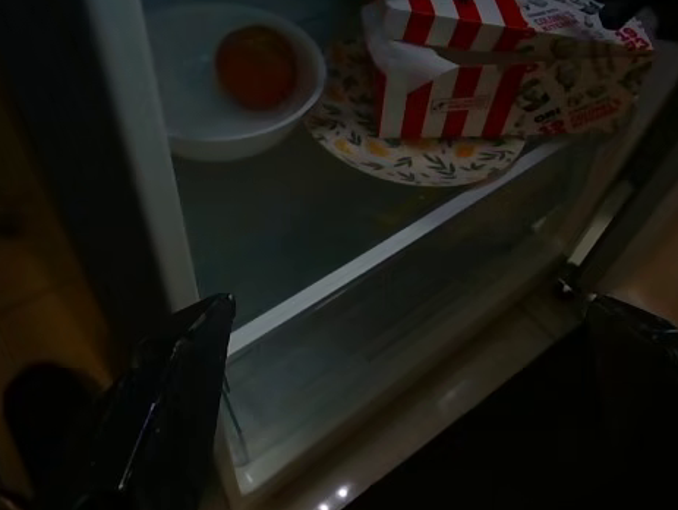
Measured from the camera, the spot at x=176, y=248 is 236 millimeters away.
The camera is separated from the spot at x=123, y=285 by 242 millimeters.
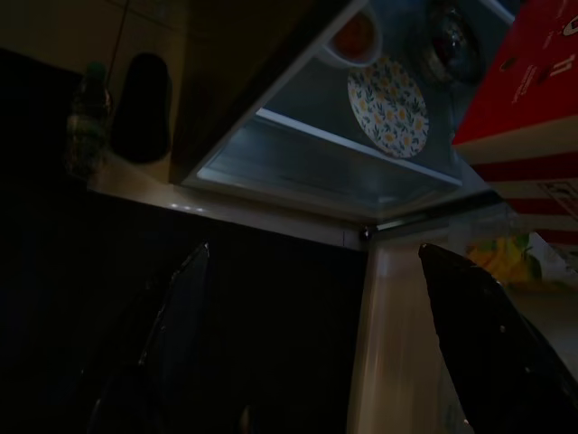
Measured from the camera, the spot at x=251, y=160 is 672 millimeters away.
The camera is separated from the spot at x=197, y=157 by 589 millimeters.
